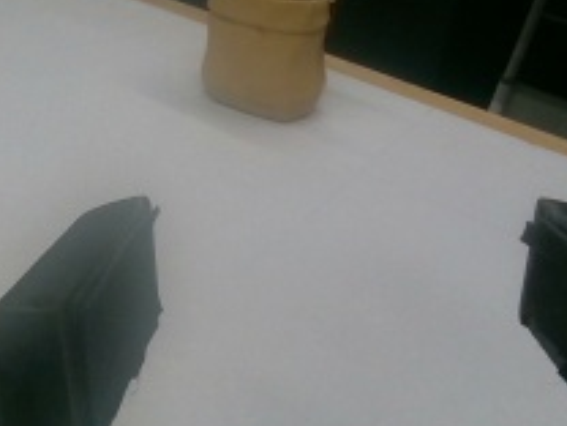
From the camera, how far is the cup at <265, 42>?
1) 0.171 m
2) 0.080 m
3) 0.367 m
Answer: 3)
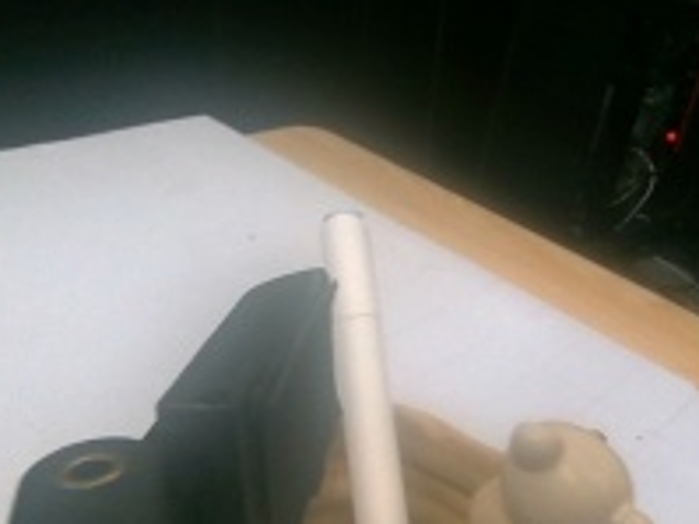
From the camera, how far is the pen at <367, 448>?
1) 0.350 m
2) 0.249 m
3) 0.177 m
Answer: 3)
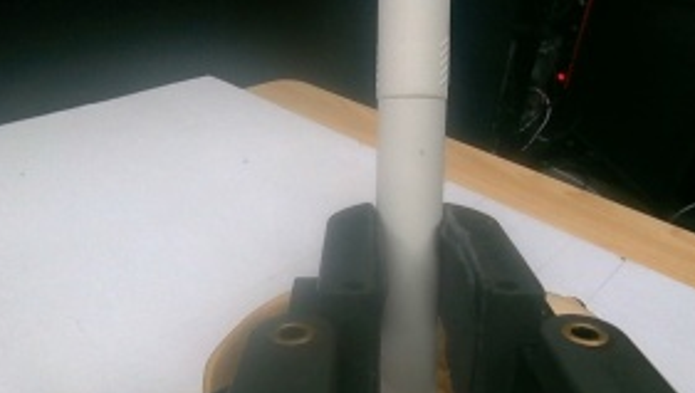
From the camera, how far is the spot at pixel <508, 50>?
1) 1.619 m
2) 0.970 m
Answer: 1)
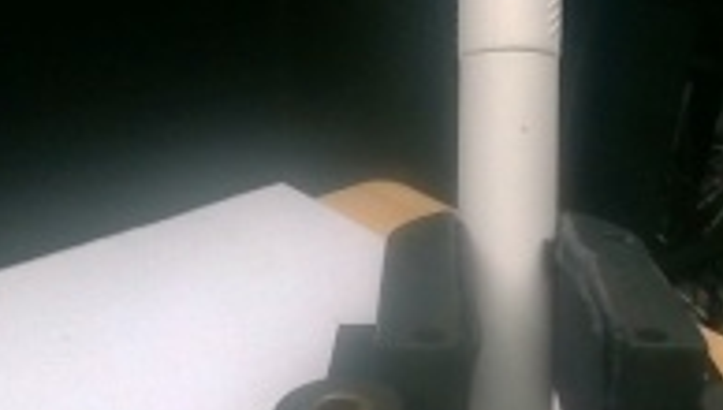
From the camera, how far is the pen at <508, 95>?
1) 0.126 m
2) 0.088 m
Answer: 2)
